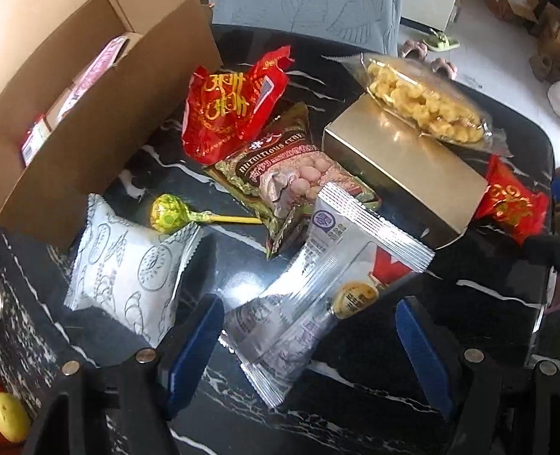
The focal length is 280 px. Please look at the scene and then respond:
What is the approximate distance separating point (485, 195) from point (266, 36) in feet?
0.830

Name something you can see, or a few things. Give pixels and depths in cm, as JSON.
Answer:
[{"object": "gold box", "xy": [400, 169], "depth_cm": 14.3}, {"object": "silver packet", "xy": [322, 288], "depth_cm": 12.3}, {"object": "black marble table", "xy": [308, 440], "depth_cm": 14.3}, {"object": "lollipop", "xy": [170, 212], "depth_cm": 17.4}, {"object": "nut bag", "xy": [289, 173], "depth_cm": 14.8}, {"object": "white pillow pack", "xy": [133, 275], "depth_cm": 15.0}]

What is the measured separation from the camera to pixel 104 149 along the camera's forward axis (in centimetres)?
18.6

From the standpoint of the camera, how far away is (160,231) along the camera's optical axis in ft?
0.575

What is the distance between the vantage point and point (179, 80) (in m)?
0.206

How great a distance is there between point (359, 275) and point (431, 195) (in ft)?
0.203

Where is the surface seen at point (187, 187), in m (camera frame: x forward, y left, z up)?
(0.203, 0.069, 0.030)

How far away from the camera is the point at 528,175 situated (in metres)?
0.167

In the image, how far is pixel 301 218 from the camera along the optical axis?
0.517 ft

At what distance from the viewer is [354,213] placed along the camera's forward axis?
0.447ft

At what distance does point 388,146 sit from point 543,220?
5.43 inches

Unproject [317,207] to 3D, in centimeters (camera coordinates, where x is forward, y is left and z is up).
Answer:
(14.1, -1.9, 1.0)

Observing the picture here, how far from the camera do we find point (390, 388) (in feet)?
0.477

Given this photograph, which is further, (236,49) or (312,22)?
(312,22)

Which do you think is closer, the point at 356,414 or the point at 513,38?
the point at 356,414

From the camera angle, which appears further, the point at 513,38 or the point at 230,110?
the point at 513,38

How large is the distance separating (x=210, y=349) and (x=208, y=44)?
0.766 ft

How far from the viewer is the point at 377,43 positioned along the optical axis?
43.5cm
